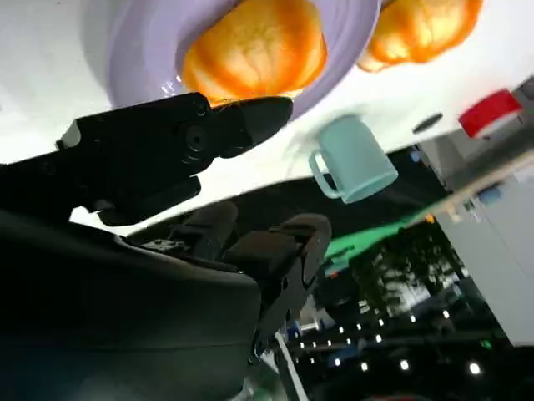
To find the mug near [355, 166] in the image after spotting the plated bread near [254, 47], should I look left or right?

Right

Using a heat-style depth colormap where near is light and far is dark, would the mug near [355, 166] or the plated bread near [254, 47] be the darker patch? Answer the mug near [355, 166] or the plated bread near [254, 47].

The mug

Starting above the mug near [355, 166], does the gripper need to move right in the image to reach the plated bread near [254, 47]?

No

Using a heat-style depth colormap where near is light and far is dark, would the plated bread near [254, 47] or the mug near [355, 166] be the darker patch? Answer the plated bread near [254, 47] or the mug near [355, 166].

The mug

